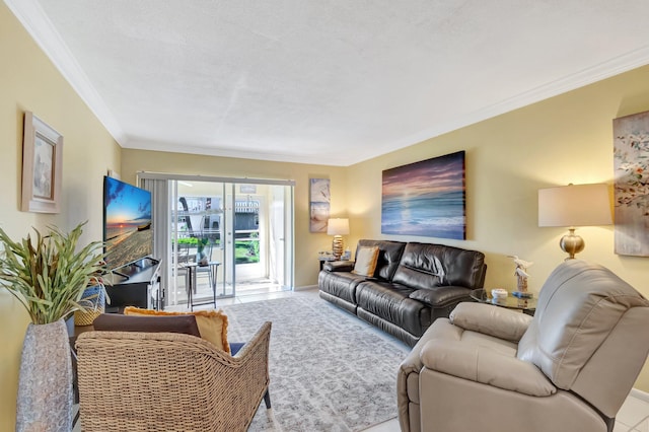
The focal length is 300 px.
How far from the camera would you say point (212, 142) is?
15.0ft

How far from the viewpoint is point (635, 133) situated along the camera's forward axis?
7.21 ft

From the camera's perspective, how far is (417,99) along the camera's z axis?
3008mm

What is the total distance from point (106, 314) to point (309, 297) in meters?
3.91

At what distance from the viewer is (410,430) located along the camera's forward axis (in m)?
1.65

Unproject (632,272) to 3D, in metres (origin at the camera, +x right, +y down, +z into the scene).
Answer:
(2.27, 0.42, 2.24)

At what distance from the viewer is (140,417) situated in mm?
1252

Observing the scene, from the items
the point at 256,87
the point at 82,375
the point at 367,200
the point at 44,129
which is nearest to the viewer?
the point at 82,375

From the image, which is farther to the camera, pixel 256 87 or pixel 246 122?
pixel 246 122

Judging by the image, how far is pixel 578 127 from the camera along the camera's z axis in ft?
8.44

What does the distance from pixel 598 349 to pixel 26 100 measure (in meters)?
3.03

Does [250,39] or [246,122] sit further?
[246,122]

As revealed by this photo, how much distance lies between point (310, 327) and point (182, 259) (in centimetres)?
265

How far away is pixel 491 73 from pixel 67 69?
3.24 meters

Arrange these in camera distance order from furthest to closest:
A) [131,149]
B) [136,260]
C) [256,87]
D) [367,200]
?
[367,200]
[131,149]
[136,260]
[256,87]

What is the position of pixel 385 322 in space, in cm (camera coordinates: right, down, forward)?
(67, 116, 329)

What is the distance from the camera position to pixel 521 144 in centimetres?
302

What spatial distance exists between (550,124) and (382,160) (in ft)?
8.35

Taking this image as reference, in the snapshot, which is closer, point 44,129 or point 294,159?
point 44,129

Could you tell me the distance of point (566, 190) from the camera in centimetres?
228

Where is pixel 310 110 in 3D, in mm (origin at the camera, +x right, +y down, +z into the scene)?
(-147, -1135, 3254)

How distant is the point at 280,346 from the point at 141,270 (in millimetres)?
1764

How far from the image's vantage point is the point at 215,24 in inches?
71.7
